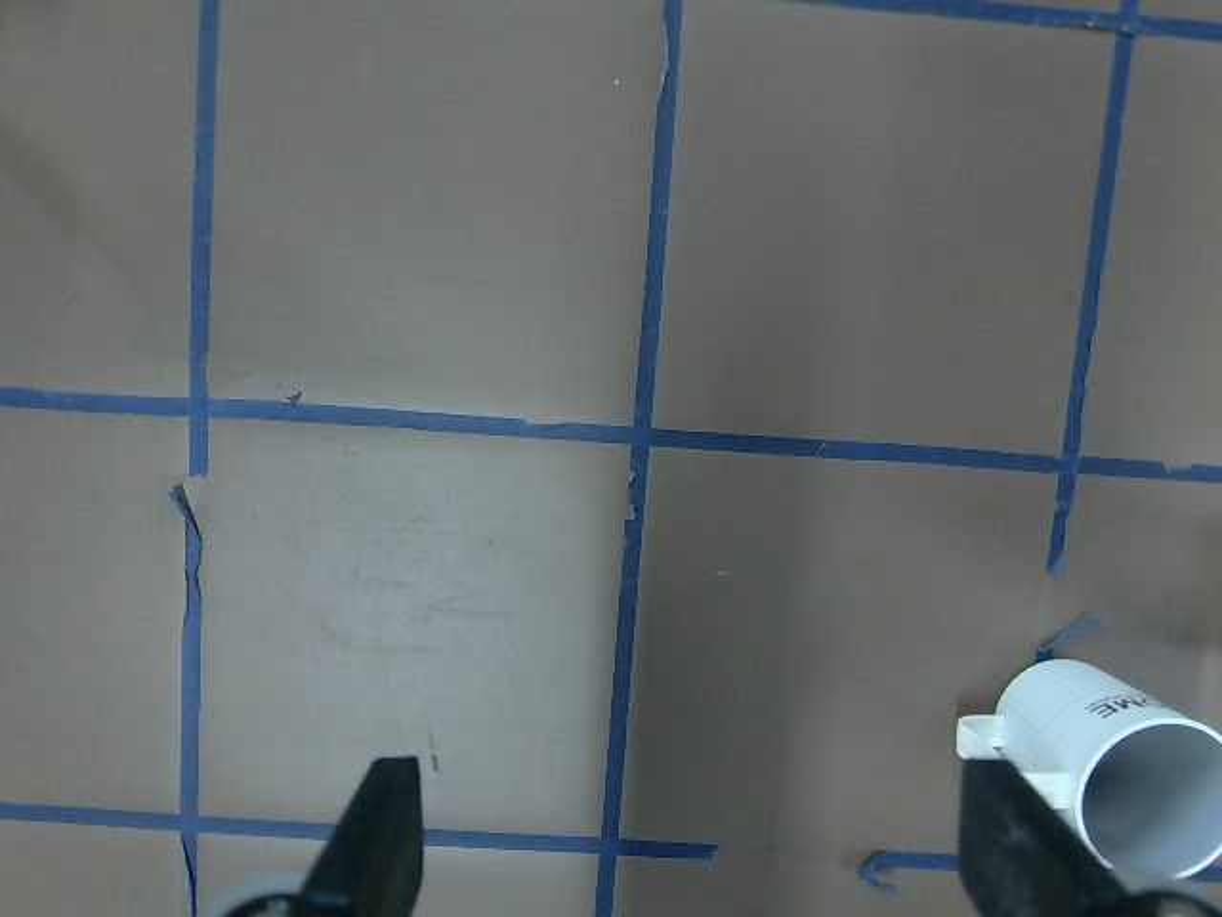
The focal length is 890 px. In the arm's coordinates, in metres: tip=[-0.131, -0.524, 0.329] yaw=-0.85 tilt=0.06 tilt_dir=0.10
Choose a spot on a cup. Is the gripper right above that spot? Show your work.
Cup: pixel (1131, 768)
Where the gripper would land: (622, 527)
Error right in the image ~ 0.272 m
Error up in the image ~ -0.134 m
Image right, in the arm's axes = (cos(yaw), sin(yaw)) = (cos(-0.85), sin(-0.85)) = (0.660, -0.751)
Image up, in the arm's axes = (-sin(yaw), cos(yaw)) = (0.751, 0.660)
Move = error right * image right + error up * image up = 0.272 * (0.660, -0.751) + (-0.134) * (0.751, 0.660) = (0.079, -0.293) m
Target = tip + move = (-0.131, -0.524) + (0.079, -0.293) = (-0.052, -0.817) m
Distance to move = sqrt(0.079**2 + (-0.293)**2) = 0.303 m
Lined up (within 0.02 m)? 0.303 >= 0.02, so no
